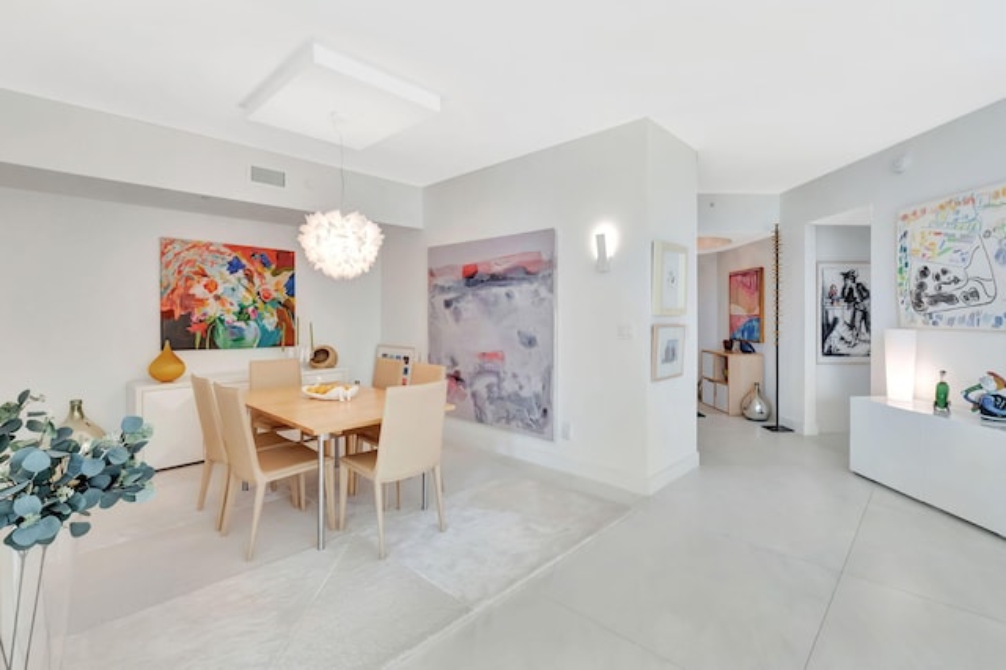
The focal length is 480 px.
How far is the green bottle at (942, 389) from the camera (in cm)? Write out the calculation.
Edges: (941, 370), (941, 412)
True span: about 28.8 cm
Apparent span = 412 - 370 = 42 px
Depth = focal length * true span / apparent span = 480 * 28.8 / 42 = 329.1 cm
